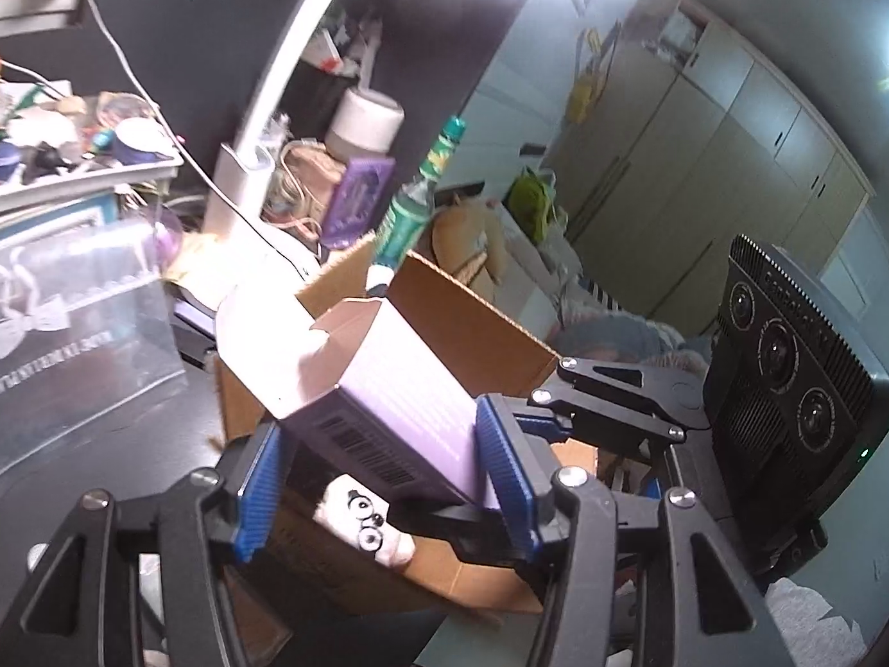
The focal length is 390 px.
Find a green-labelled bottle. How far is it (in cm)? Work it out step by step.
Pixel: (412, 207)
Edges: (397, 193), (432, 215)
Apparent span = √((432 − 397)² + (215 − 193)²) = 41 px
True span ≈ 4.7 cm
Depth = focal length × true span ÷ apparent span = 390 × 4.7 ÷ 41 = 44.7 cm
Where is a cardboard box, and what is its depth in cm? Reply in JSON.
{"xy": [483, 349], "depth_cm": 26.2}
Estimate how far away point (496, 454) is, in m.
0.094
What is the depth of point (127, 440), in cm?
24.4
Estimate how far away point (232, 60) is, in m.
0.400
